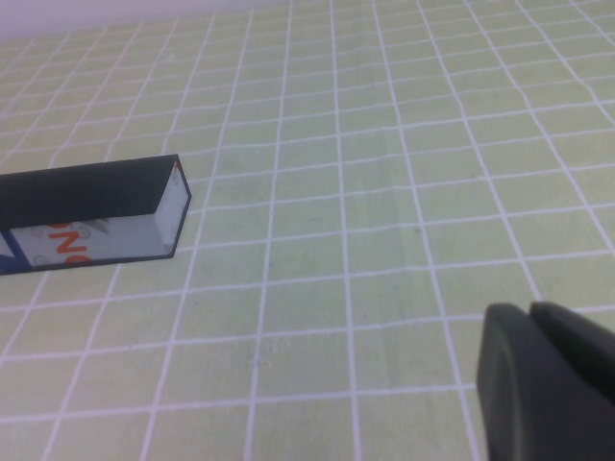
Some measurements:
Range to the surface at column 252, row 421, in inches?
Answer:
10.8 in, roughly.
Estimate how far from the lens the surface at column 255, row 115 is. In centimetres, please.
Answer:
Its depth is about 48.7 cm.
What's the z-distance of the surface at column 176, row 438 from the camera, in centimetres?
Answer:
I'd say 27.5 cm.
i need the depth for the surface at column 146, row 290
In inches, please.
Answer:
14.0 in from the camera.
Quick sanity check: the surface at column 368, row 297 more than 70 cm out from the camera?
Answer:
no
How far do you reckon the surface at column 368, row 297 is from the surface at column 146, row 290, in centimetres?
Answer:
Looks like 13.5 cm.
